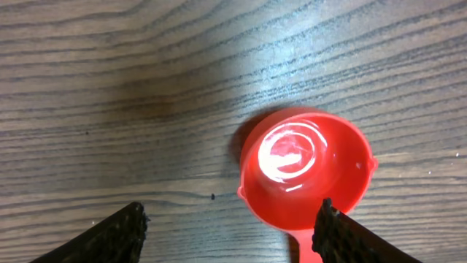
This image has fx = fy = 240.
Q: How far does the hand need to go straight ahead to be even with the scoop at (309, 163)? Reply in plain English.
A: The approach depth from the fingertips to the scoop at (309, 163) is about 46 millimeters.
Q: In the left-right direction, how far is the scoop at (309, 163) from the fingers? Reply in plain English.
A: The lateral offset of the scoop at (309, 163) from the gripper fingertips is 44 millimeters right.
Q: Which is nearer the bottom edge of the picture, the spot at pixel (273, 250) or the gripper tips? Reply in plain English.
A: The spot at pixel (273, 250) is nearer the bottom of the picture than the gripper tips.
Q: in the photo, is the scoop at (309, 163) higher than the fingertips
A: Yes.
